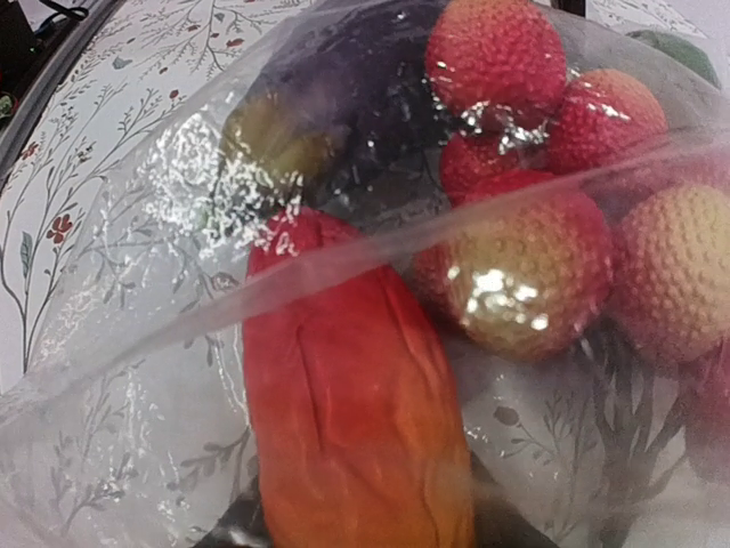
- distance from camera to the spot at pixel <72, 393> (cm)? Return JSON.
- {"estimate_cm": 10.5}
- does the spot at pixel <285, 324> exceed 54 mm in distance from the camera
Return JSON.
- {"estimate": true}
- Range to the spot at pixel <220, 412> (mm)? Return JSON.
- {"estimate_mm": 106}
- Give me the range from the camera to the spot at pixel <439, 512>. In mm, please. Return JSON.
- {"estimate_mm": 60}
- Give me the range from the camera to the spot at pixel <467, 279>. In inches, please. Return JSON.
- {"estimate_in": 3.5}
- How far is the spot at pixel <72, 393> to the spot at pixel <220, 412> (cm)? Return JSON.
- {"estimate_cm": 6.0}
